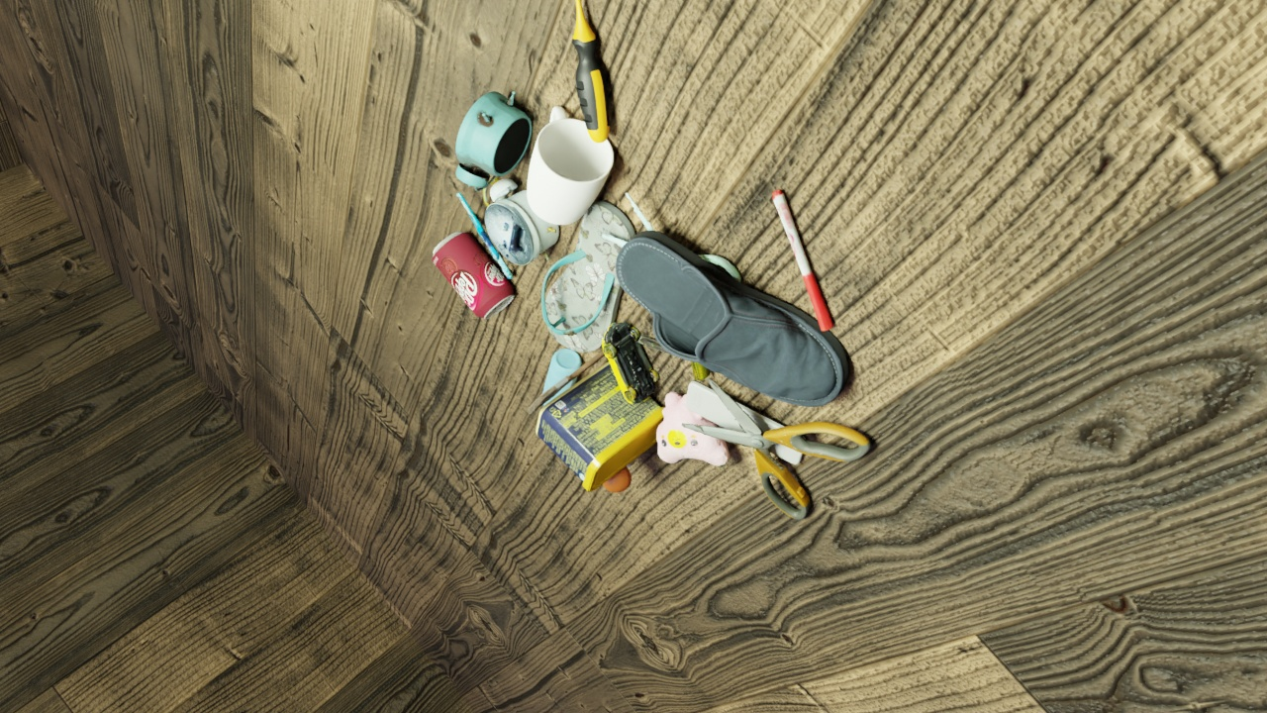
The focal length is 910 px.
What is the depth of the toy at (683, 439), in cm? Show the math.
Edges: (674, 392), (674, 463)
Actual size across the view ≈ 8.5 cm
Apparent size = 463 - 392 = 71 px
Depth = focal length * actual size / apparent size = 910 * 8.5 / 71 = 108.9 cm
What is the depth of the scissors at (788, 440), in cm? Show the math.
Edges: (690, 392), (808, 495)
Actual size across the view ≈ 17.1 cm
Apparent size = sqrt((808 - 690)^2 + (495 - 392)^2) = 157 px
Depth = focal length * actual size / apparent size = 910 * 17.1 / 157 = 99.1 cm
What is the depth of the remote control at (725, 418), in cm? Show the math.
Edges: (685, 393), (802, 454)
Actual size across the view ≈ 14.8 cm
Apparent size = sqrt((802 - 685)^2 + (454 - 393)^2) = 132 px
Depth = focal length * actual size / apparent size = 910 * 14.8 / 132 = 102.0 cm
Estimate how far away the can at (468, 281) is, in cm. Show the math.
Edges: (445, 237), (501, 310)
Actual size across the view ≈ 12.4 cm
Apparent size = sqrt((501 - 445)^2 + (310 - 237)^2) = 92 px
Depth = focal length * actual size / apparent size = 910 * 12.4 / 92 = 122.7 cm
